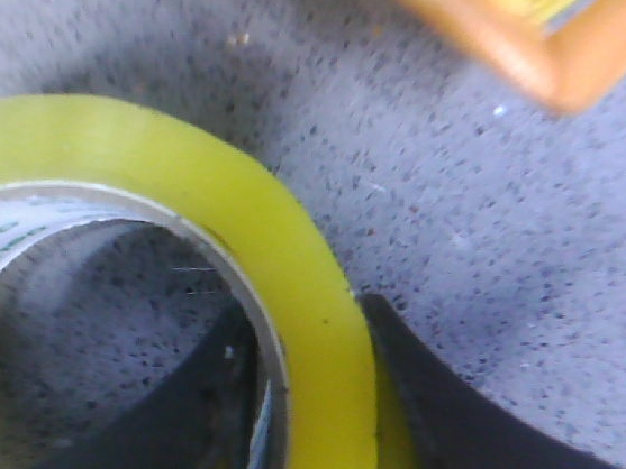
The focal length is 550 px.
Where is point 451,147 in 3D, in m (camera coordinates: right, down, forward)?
(0.039, -0.025, 0.157)

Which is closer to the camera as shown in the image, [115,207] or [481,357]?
[115,207]

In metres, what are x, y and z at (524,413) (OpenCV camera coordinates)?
(0.059, 0.050, 0.159)

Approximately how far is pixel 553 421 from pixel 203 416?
125 millimetres

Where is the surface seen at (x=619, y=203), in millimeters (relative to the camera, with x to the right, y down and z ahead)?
(89, -9, 163)

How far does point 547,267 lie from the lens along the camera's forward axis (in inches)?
6.31

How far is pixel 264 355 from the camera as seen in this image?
0.311 ft

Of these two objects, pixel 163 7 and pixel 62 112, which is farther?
pixel 163 7

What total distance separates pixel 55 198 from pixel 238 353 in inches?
1.68

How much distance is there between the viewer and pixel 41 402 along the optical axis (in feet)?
0.47

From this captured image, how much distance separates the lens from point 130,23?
0.478 ft

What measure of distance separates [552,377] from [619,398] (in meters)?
0.02

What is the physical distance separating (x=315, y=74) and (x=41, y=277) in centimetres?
9.0

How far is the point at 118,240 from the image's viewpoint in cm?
14.5

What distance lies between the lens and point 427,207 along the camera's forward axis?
15.6 cm

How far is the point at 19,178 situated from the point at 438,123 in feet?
0.36

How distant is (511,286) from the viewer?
6.26 inches

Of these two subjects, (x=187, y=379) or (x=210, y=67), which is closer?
(x=187, y=379)

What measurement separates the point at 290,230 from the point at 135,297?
0.222 ft

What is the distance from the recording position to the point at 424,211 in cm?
15.6

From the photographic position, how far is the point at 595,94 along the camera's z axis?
95 mm
